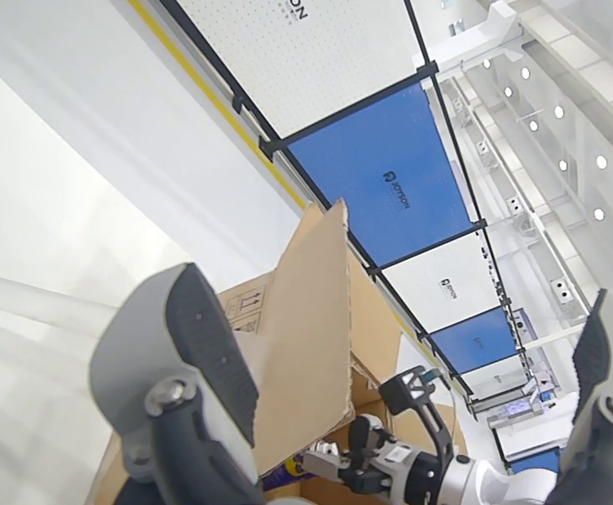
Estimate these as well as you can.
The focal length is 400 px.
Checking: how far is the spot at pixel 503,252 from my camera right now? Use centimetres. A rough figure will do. 659cm
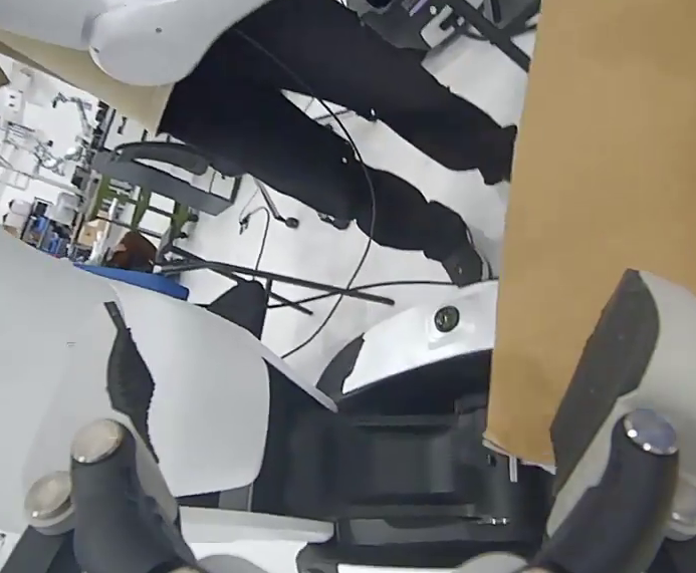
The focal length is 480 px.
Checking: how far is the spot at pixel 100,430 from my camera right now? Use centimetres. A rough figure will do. 9cm
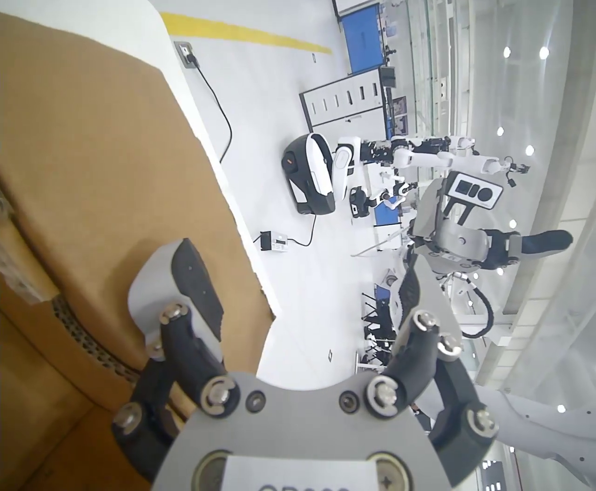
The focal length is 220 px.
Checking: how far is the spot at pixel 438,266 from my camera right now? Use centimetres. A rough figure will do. 28cm
